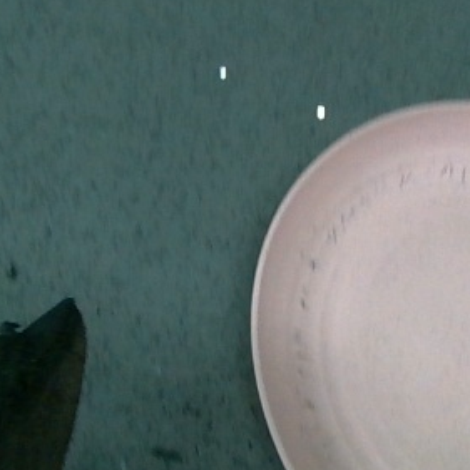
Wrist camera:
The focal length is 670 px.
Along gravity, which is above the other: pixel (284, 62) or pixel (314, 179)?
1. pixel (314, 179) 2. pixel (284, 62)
1.
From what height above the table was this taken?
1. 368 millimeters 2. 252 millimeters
2.
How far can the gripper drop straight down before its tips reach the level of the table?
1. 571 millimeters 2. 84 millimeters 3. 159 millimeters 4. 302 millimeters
3.
